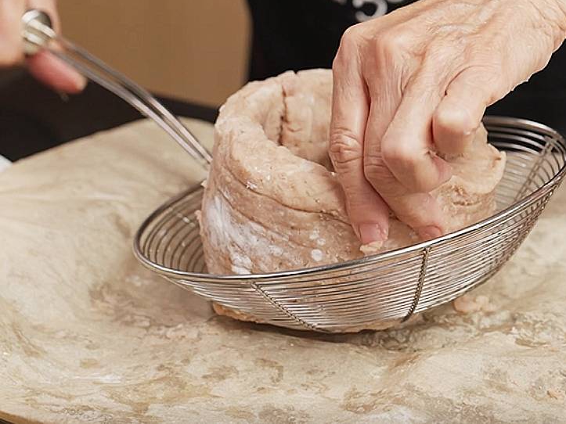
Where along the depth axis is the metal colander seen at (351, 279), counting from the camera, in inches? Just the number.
24
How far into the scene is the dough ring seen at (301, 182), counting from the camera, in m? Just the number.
0.61
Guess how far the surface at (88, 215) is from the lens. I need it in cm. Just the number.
76
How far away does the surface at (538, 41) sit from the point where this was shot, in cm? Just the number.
59
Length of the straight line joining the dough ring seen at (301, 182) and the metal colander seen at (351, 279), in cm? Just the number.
5
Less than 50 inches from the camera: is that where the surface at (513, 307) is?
Yes
